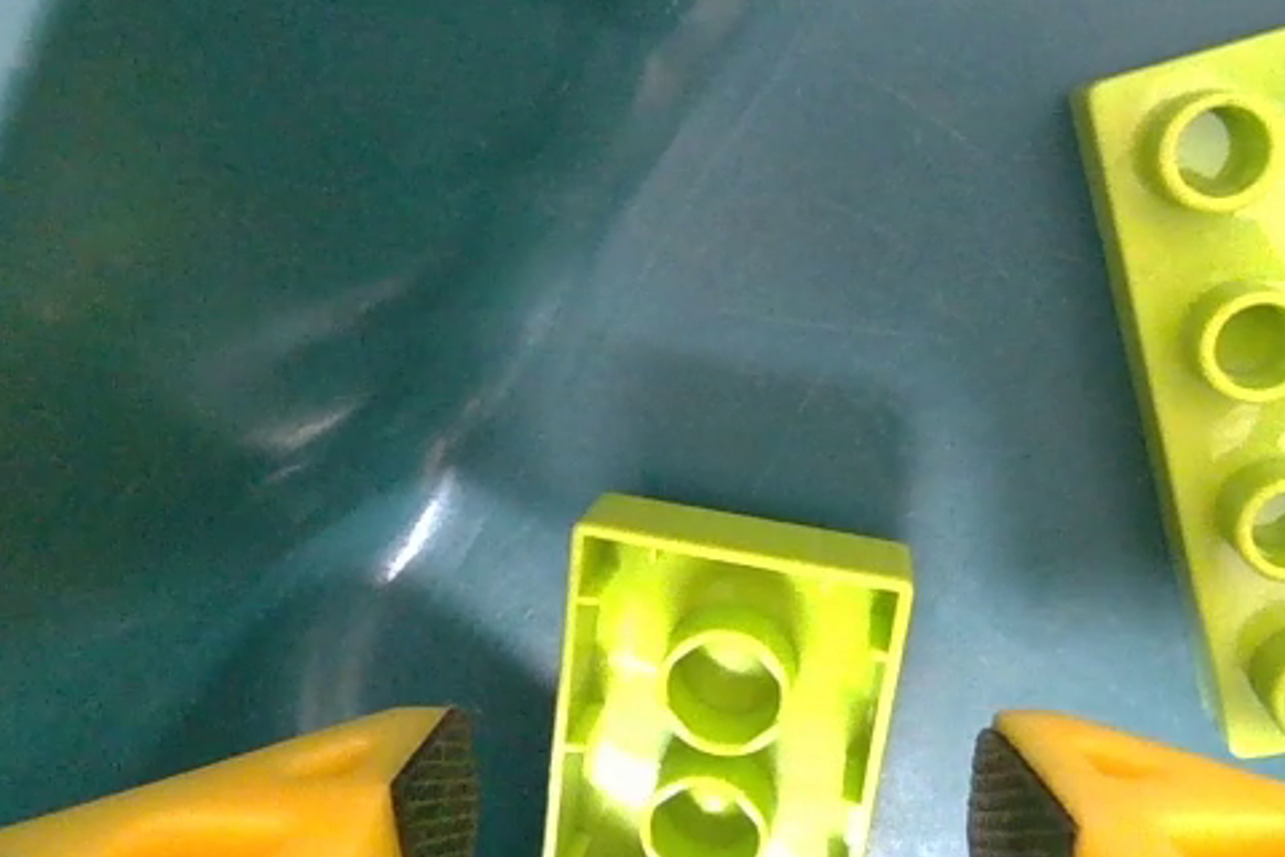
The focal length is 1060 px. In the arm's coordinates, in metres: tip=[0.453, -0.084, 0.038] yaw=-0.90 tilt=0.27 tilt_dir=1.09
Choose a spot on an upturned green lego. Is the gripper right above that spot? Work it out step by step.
Upturned green lego: pixel (721, 743)
Going straight down, the gripper lands at: (729, 716)
Error right in the image ≈ 0.000 m
Error up in the image ≈ -0.002 m
Image right, in the arm's axes = (cos(yaw), sin(yaw)) = (cos(-0.90), sin(-0.90)) = (0.622, -0.783)
Image up, in the arm's axes = (-sin(yaw), cos(yaw)) = (0.783, 0.622)
Move = error right · image right + error up · image up = 0.000 · (0.622, -0.783) + (-0.002) · (0.783, 0.622) = (-0.002, -0.001) m
Target = tip + move = (0.453, -0.084) + (-0.002, -0.001) = (0.451, -0.085) m
Length of the move = √((-0.002)² + (-0.001)²) = 0.002 m
Lined up (within 0.02 m)? 0.002 < 0.02, so yes
